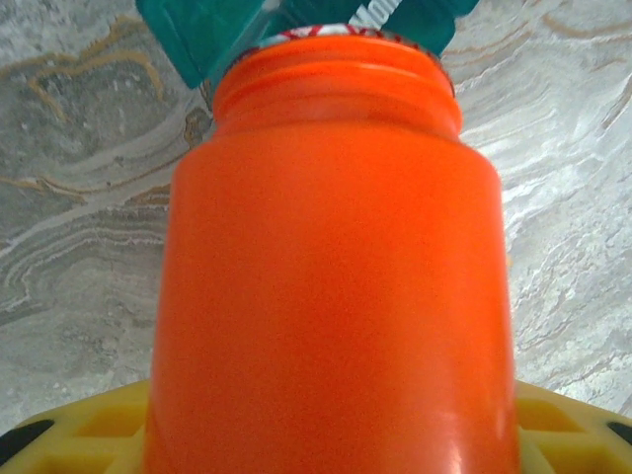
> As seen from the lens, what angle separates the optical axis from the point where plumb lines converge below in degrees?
20
